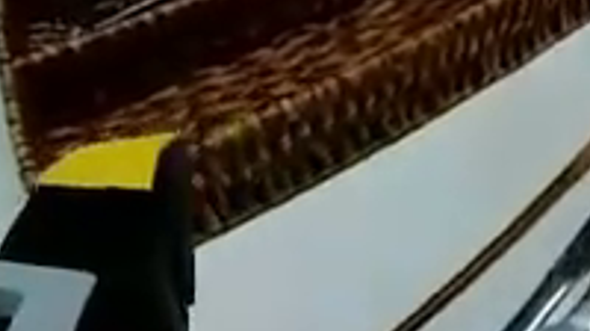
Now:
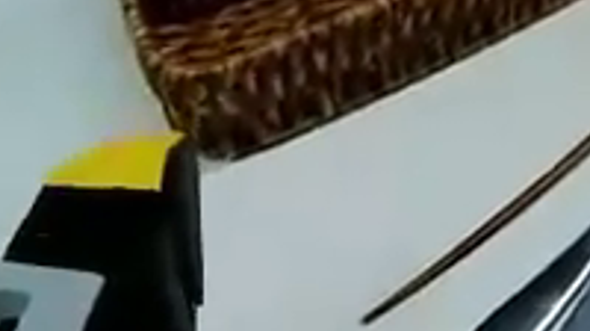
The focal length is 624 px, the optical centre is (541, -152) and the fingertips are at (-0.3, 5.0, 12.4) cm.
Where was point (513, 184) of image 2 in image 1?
[407, 304]
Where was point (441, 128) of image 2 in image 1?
[329, 242]
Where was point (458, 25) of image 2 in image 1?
[343, 132]
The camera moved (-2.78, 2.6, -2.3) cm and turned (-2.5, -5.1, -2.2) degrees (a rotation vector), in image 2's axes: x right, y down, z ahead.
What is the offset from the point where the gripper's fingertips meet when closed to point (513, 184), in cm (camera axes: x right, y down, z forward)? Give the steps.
In image 1: (407, 304)
Lens distortion: too large to triangulate
Estimated depth ≈ 21.0 cm
Right of the camera ≈ -1.1 cm
Down from the camera ≈ 12.6 cm
From the fingertips = (right, down, depth) - fingertips = (-1.1, 12.6, 21.0) - (-0.3, 5.0, 12.4) = (-0.8, 7.6, 8.6) cm
Between the fingers? no
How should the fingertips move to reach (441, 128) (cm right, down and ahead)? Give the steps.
In image 1: (329, 242)
Lens distortion: too large to triangulate
Estimated depth ≈ 22.9 cm
Right of the camera ≈ -4.0 cm
Down from the camera ≈ 11.1 cm
From the fingertips = (right, down, depth) - fingertips = (-4.0, 11.1, 22.9) - (-0.3, 5.0, 12.4) = (-3.7, 6.1, 10.5) cm
Between the fingers? no
